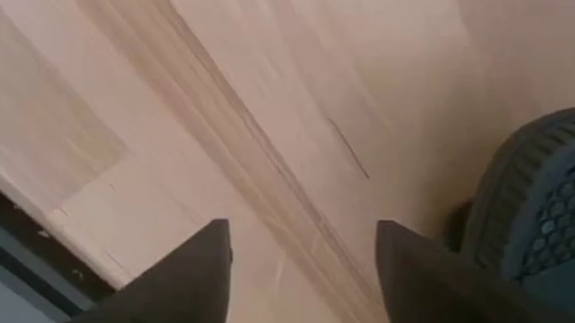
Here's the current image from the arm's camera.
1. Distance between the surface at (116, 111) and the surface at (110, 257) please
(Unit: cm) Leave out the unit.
6.8
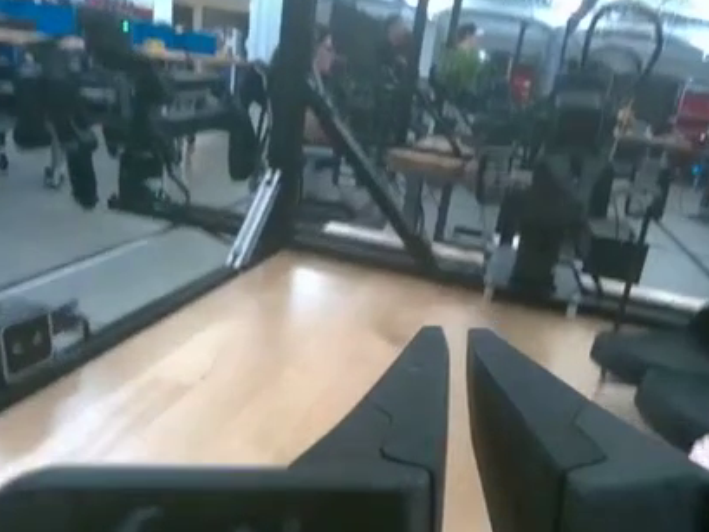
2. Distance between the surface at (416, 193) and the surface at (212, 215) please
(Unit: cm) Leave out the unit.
129.2
